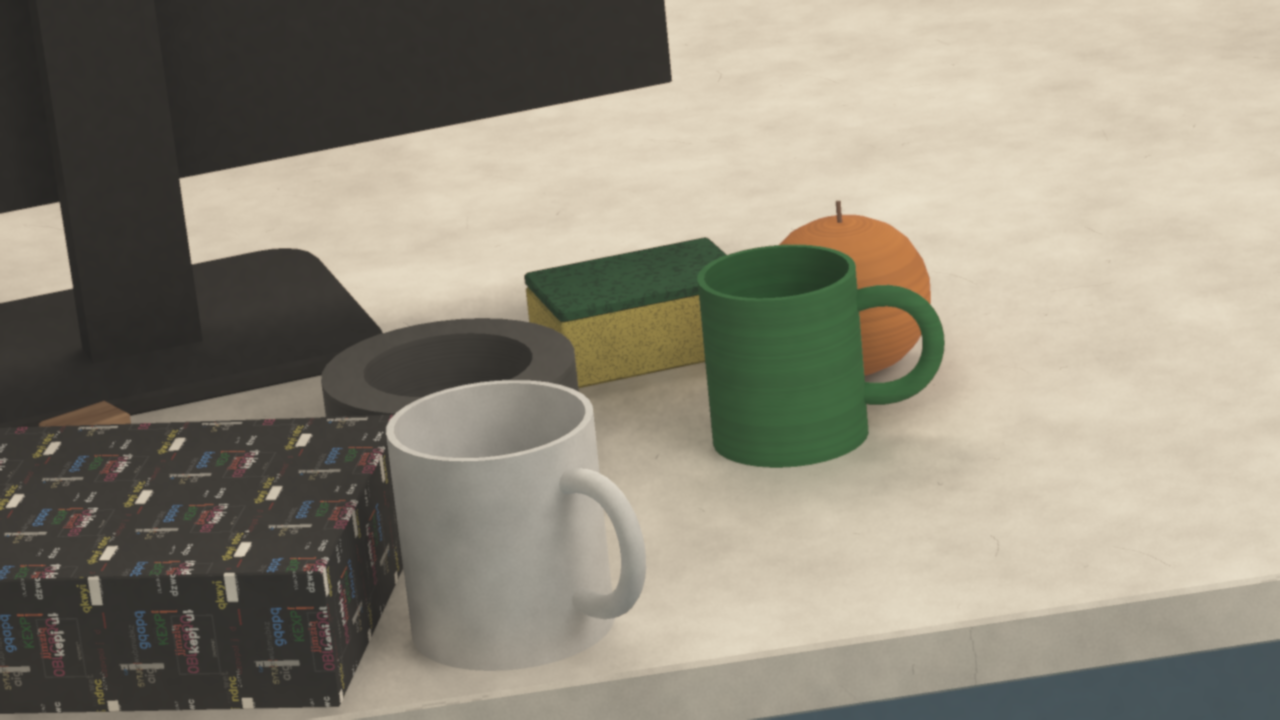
Q1. How wide does the hand have to open to take the mug at (798,354)?
A: 0.7 ft
B: 2.3 ft
C: 0.3 ft
D: 1.2 ft
A1. C

Q2. Any idea how far the mug at (798,354) is from the sponge at (626,309)?
A: 0.3 ft
B: 0.5 ft
A2. B

Q3. Depth estimate for the mug at (798,354), please.
A: 9.4 ft
B: 15.8 ft
C: 3.3 ft
D: 5.6 ft
A3. D

